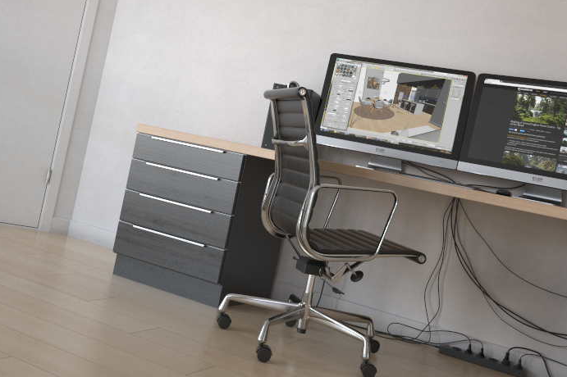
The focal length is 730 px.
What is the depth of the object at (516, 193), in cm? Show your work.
Opposite edges: (469, 185), (548, 198)
Physical size ~ 32.2 cm
Apparent size = sqrt((548 - 469)**2 + (198 - 185)**2) = 80 px
Depth = focal length * physical size / apparent size = 730 * 32.2 / 80 = 293.8 cm
